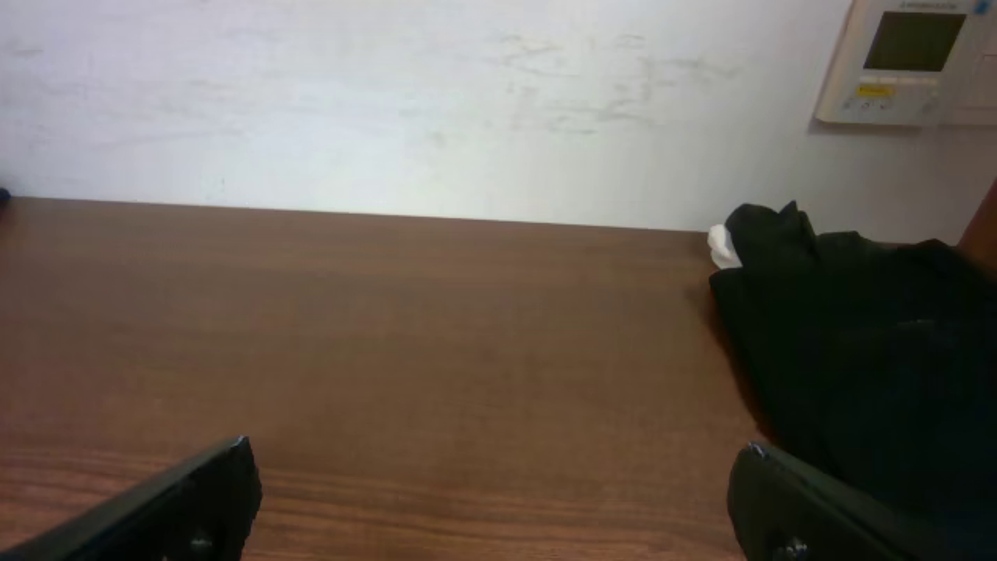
distance left right from fingers to the black cloth at pixel (860, 321)?
1) left by 30.3 centimeters
2) right by 30.3 centimeters
2

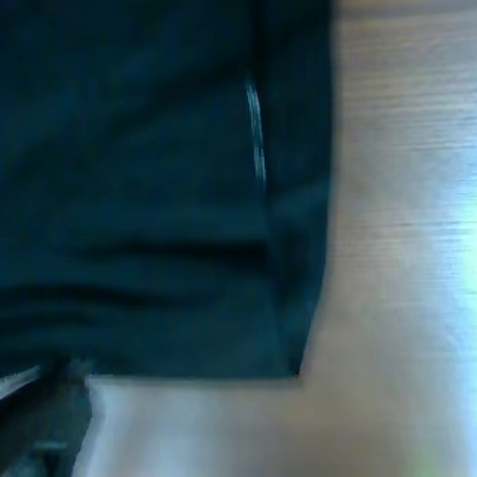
distance left right from fingers to the black cloth at pixel (76, 201)?
1) left by 8.3 centimeters
2) right by 8.3 centimeters
1

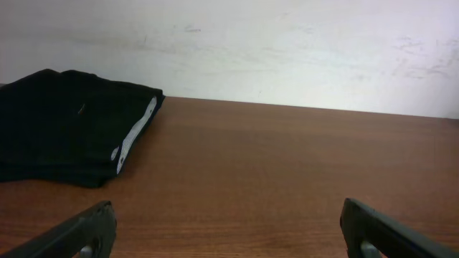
distance left right from fingers to the black cloth at pixel (77, 115)?
1) right by 26.2 centimeters
2) left by 26.2 centimeters
2

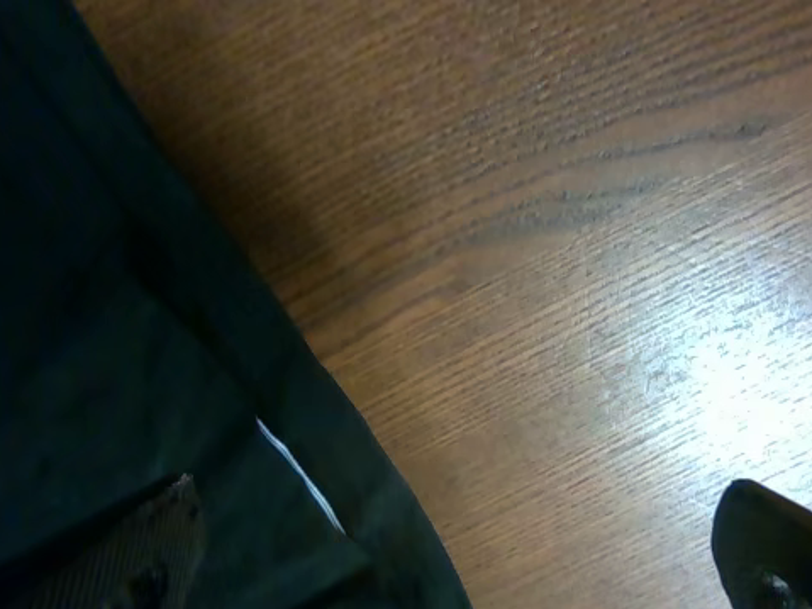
distance left right from fingers to the black cloth at pixel (114, 350)?
1) right by 9.8 centimeters
2) left by 9.8 centimeters
2

